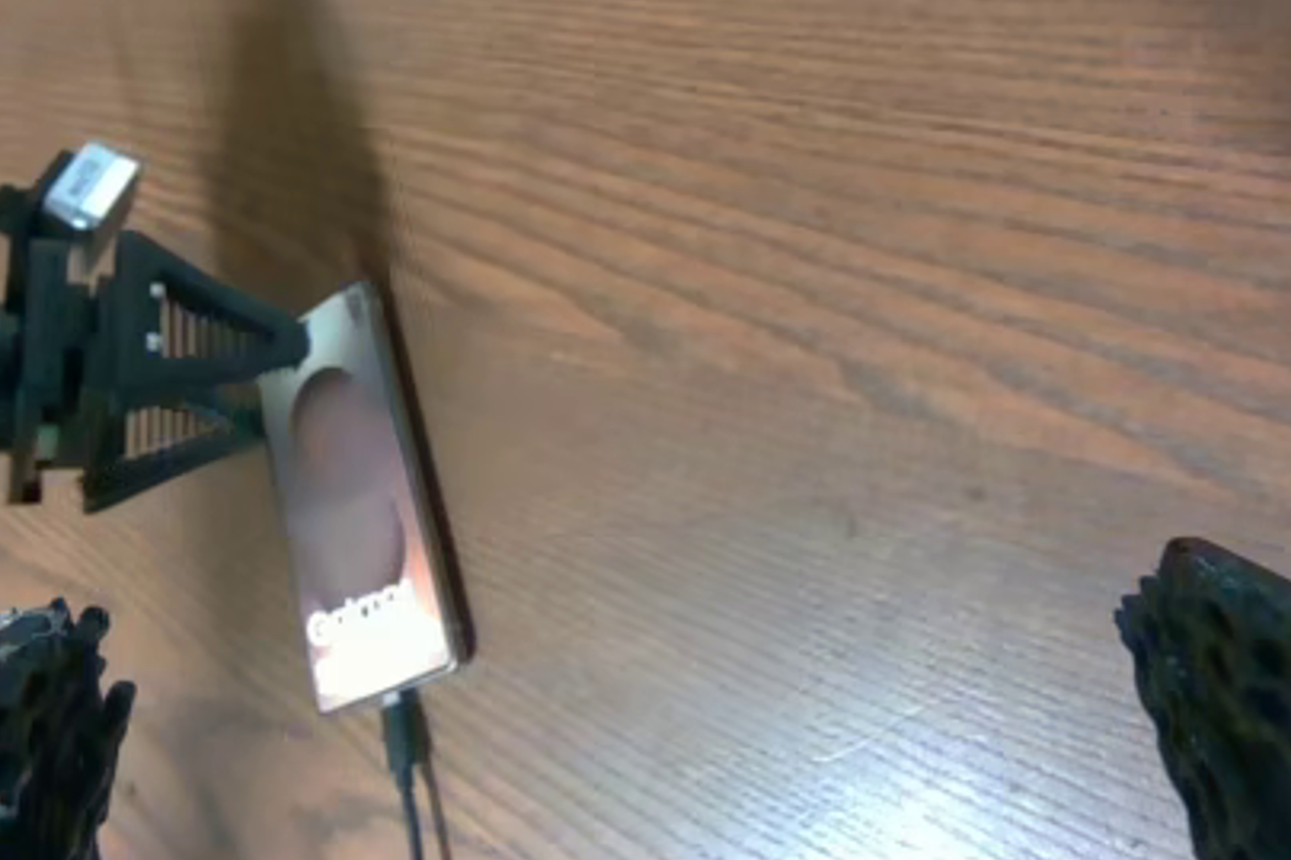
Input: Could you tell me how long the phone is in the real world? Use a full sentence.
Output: The longest visible dimension of the phone is 15.7 cm.
